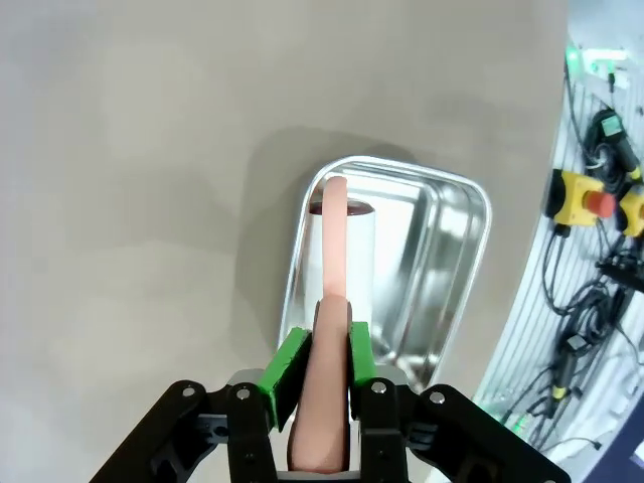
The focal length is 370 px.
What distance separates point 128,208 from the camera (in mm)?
216

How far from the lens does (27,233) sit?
7.83 inches

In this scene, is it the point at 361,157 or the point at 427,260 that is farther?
the point at 427,260

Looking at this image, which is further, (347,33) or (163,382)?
(163,382)

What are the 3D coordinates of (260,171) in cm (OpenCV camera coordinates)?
(-4.0, -4.9, 23.3)

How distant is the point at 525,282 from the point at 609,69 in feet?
1.272

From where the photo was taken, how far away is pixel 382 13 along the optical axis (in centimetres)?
21.6

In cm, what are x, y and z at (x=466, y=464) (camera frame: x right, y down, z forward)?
(4.2, 6.2, 8.6)

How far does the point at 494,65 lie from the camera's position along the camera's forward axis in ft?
0.818

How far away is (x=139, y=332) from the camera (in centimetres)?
24.5

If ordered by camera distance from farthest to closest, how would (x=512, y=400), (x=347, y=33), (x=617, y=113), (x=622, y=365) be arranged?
1. (x=622, y=365)
2. (x=512, y=400)
3. (x=617, y=113)
4. (x=347, y=33)

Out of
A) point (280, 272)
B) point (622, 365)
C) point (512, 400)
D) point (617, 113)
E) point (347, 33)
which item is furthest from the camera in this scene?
point (622, 365)

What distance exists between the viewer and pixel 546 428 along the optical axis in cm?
68.3

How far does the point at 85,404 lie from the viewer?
250 mm

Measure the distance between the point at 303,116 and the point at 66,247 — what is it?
0.610 ft

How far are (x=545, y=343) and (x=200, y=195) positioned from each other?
2.229 ft

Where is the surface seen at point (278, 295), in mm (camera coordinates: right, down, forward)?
(-31, 35, 264)

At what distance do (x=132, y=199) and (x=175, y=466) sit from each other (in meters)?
0.179

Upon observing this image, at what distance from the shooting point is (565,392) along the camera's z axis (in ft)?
2.057

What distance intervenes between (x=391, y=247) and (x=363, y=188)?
0.053 m

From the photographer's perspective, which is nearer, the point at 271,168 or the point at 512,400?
the point at 271,168

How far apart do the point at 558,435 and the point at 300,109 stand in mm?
968

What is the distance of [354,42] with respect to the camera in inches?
8.65
